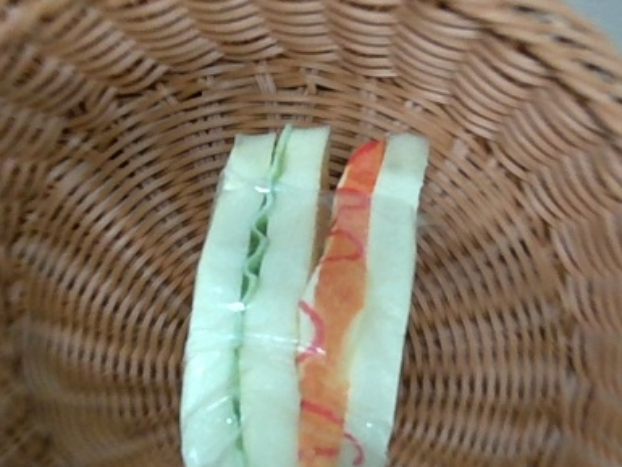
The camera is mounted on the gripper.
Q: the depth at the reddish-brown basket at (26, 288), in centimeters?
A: 25.0 centimeters
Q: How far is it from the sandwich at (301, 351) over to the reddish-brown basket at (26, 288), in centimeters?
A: 16.4 centimeters
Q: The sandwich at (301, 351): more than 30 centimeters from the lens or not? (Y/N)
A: N
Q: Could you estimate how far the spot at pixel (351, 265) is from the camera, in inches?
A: 5.4 inches
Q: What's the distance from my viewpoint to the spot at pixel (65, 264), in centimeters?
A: 24.5 centimeters
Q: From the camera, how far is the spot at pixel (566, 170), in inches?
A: 7.8 inches
